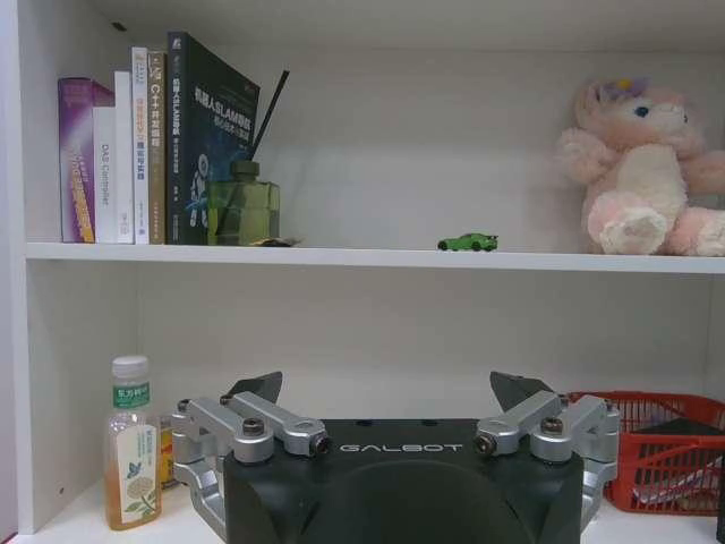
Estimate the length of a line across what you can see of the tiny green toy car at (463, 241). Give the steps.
Physical size: about 7.9 cm
Edges: (438, 241), (497, 241)
Size in pixels = 497 - 438 = 59 px
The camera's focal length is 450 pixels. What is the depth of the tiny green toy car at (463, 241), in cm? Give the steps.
Depth = focal length * physical size / size in pixels = 450 * 7.9 / 59 = 60.3 cm
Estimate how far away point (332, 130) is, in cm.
72.9
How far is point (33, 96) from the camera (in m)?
0.51
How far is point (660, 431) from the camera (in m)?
0.70
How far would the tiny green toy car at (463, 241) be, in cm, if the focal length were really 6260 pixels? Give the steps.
Depth = focal length * physical size / size in pixels = 6260 * 7.9 / 59 = 838.2 cm
